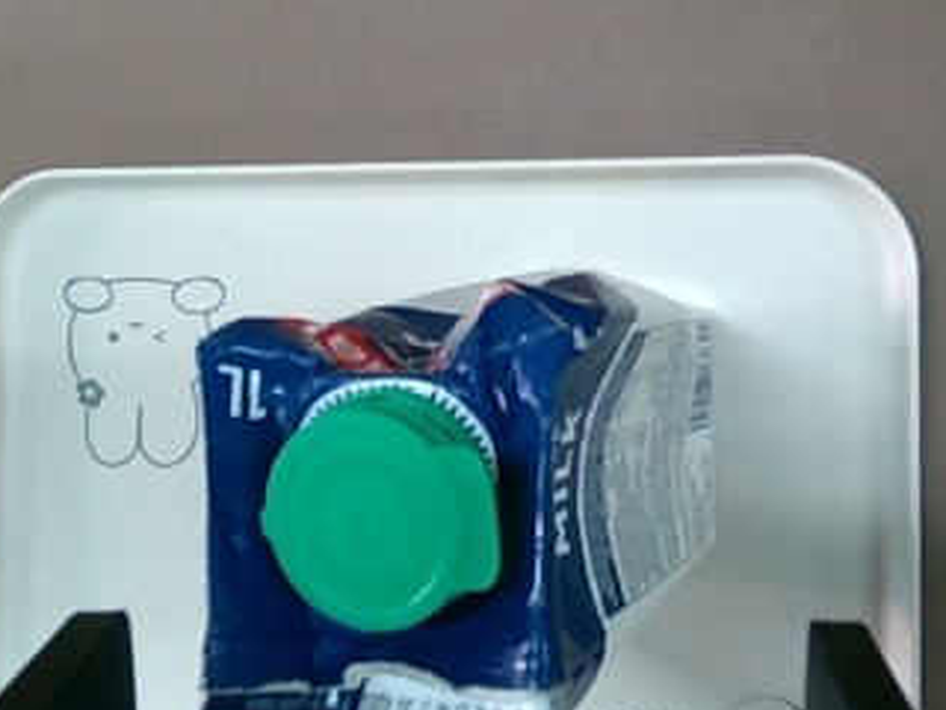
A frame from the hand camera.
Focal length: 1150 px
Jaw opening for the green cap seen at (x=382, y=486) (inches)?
1.3 in
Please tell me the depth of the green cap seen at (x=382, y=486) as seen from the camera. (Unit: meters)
0.153 m
